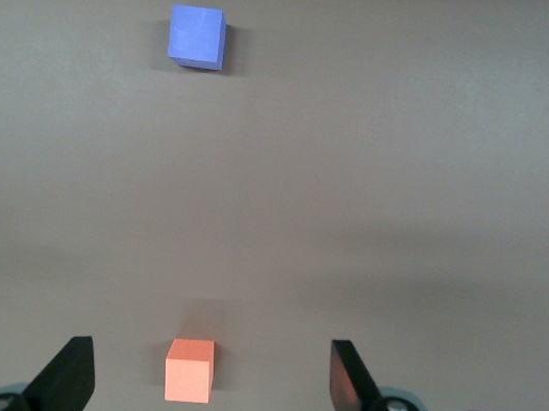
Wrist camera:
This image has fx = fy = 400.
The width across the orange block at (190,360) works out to 66 millimeters.
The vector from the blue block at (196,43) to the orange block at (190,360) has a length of 411 millimeters.
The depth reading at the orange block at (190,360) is 547 millimeters.
